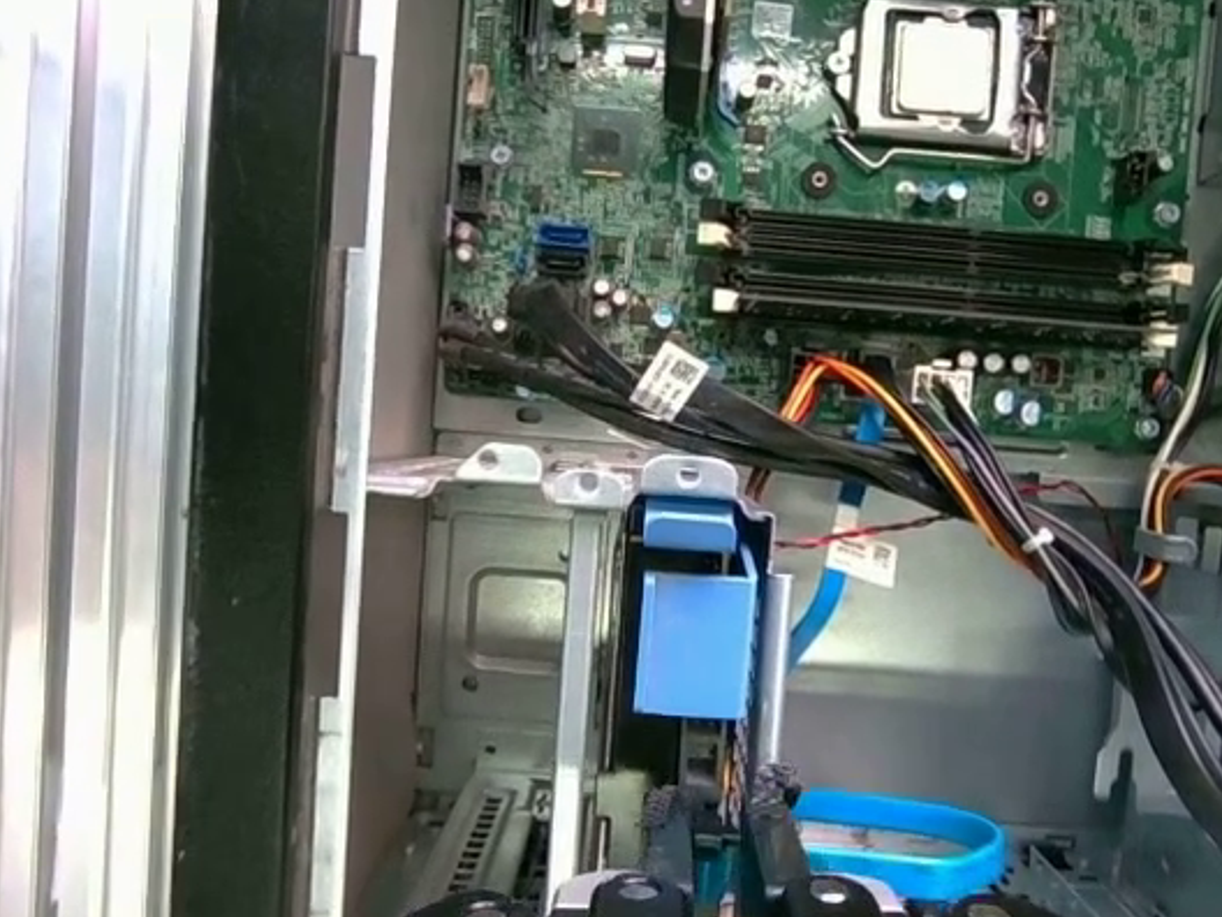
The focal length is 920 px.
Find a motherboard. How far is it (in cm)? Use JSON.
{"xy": [880, 135], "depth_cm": 29.9}
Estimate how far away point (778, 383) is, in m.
0.30
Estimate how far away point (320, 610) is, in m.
0.15
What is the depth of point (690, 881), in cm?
12.1
